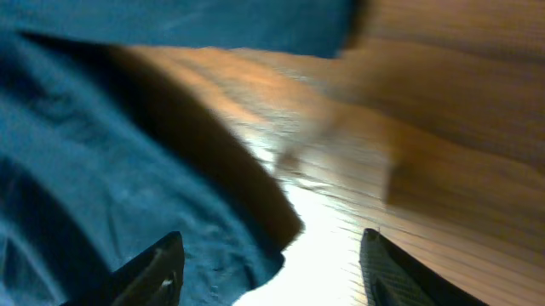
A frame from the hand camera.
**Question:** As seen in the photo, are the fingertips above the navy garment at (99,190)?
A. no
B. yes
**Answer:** A

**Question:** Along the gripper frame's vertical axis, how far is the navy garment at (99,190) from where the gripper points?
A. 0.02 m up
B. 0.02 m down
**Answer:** B

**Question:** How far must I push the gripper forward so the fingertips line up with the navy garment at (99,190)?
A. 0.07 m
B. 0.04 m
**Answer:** A

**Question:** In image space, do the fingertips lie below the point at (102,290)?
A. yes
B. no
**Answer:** B

